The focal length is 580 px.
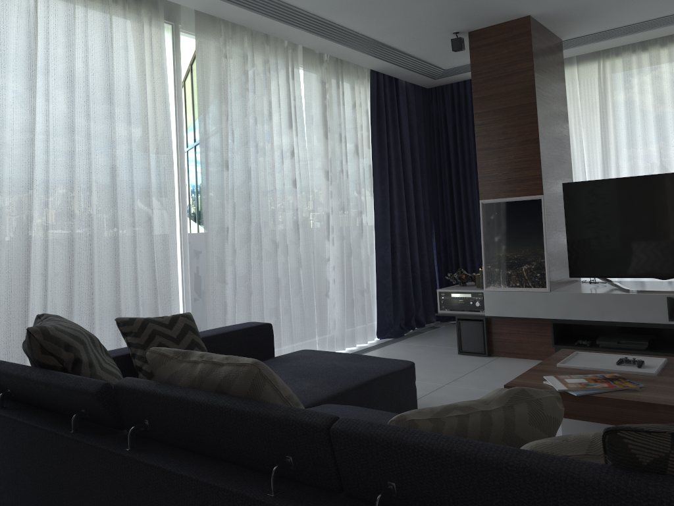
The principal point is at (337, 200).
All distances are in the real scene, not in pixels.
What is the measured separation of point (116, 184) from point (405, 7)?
226 centimetres

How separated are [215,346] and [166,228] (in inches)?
37.1

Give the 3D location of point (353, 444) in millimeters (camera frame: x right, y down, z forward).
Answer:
(33, 498, 1191)

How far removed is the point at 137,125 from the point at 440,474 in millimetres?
3064

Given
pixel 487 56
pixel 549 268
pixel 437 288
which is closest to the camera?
pixel 549 268

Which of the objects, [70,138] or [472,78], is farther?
[472,78]

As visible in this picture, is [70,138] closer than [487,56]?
Yes

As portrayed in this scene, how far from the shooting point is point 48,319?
91.7 inches

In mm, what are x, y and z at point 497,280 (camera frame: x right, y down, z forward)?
(1221, 603, 4428)

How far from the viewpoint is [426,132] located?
6.43 meters

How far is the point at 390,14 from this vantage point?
4176 mm

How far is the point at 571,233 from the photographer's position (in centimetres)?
428

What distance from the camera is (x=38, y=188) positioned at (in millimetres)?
3111

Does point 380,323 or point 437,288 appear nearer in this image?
point 380,323

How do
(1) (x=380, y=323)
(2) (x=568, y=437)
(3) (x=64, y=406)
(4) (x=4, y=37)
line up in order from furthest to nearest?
(1) (x=380, y=323), (4) (x=4, y=37), (3) (x=64, y=406), (2) (x=568, y=437)

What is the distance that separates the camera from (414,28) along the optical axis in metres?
4.48

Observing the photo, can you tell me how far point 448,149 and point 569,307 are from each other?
2.62 meters

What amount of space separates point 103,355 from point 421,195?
4270 millimetres

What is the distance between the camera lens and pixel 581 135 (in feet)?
18.2

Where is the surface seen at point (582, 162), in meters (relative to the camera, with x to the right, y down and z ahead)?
(2.33, -0.37, 5.52)

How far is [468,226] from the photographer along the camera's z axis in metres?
6.14

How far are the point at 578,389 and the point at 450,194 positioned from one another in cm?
409

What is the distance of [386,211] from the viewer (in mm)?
5592
